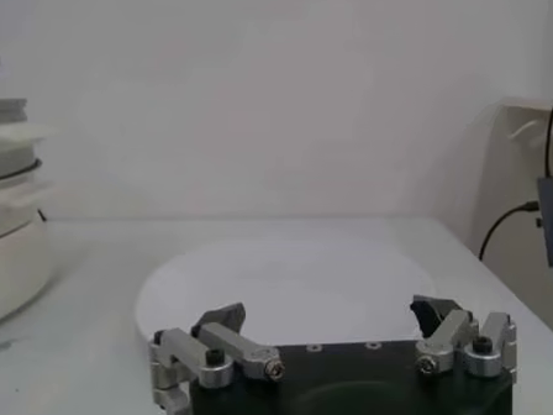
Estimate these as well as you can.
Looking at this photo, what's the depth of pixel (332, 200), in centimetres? Roughly 74.6 cm.
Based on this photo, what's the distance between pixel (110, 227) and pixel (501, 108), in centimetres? Somewhere around 70.9 cm.
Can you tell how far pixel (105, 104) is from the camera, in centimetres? Somewhere near 70.5 cm.
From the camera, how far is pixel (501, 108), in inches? That's 26.9 in.
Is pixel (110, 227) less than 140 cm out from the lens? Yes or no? Yes.
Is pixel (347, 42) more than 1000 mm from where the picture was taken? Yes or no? No.
